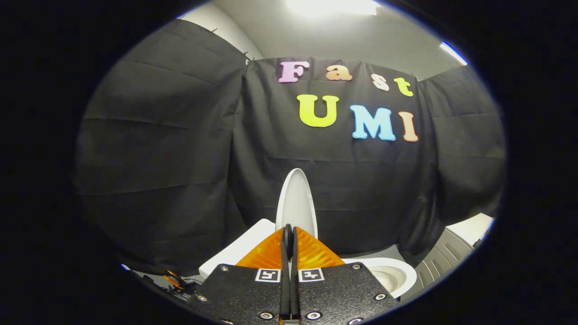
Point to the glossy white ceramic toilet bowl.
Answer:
[392, 275]

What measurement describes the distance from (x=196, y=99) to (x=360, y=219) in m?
1.470

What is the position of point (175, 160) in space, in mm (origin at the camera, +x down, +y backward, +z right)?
(-49, -601, -628)

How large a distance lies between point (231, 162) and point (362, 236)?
1238 millimetres

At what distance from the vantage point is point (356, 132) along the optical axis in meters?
0.997

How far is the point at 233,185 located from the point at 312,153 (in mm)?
650

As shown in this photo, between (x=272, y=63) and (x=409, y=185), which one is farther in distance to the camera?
(x=272, y=63)

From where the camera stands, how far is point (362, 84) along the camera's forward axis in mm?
1004

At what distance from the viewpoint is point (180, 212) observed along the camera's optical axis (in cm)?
61.4

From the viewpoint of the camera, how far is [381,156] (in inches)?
38.01

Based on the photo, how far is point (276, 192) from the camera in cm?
104.7

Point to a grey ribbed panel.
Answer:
(440, 262)

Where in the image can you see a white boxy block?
[240, 250]

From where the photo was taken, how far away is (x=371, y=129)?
0.982 metres

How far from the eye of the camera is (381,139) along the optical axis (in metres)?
0.971

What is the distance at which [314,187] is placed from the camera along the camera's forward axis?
1.013m

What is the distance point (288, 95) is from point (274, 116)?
0.849 feet

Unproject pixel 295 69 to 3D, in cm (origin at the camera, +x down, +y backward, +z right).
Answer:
(-104.6, -107.8, 2.0)
